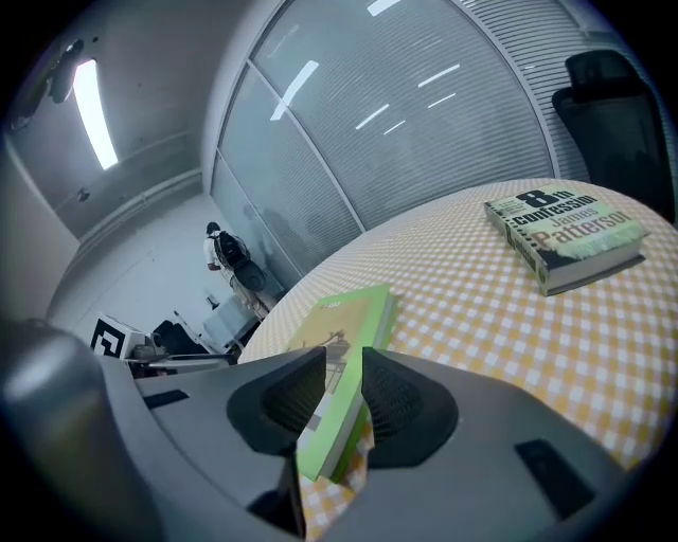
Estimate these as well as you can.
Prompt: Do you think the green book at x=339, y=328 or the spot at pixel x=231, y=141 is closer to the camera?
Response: the green book at x=339, y=328

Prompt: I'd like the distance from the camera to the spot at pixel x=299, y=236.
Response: around 57.5 inches

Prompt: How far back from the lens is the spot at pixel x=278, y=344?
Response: around 12.5 inches

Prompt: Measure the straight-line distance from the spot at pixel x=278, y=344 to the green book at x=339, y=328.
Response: around 7.6 inches

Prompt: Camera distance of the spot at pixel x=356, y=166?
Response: around 32.1 inches

